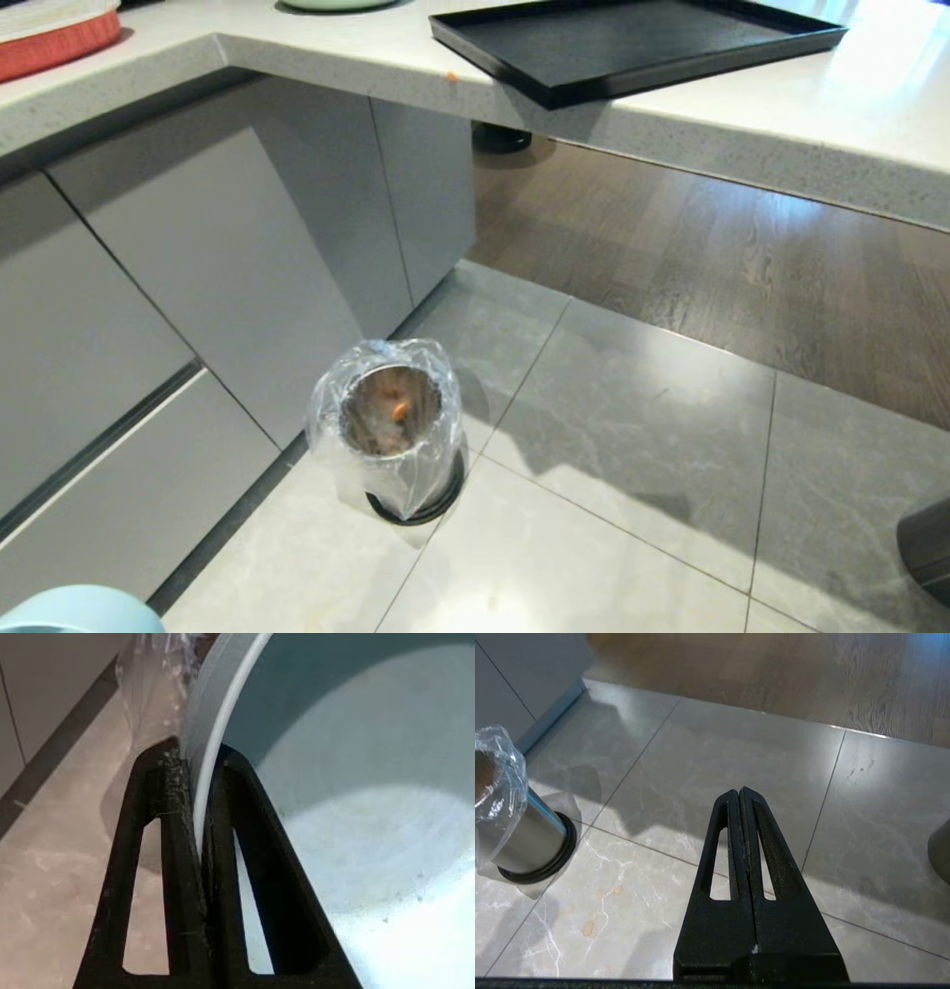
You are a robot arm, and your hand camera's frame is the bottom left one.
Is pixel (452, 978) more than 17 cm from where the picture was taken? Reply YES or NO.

YES

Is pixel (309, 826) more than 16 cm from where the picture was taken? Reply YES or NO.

YES

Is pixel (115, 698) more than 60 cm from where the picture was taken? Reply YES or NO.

YES

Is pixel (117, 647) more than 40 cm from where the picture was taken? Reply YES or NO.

YES

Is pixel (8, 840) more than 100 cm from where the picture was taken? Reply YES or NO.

NO

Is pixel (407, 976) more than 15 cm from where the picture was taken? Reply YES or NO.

YES

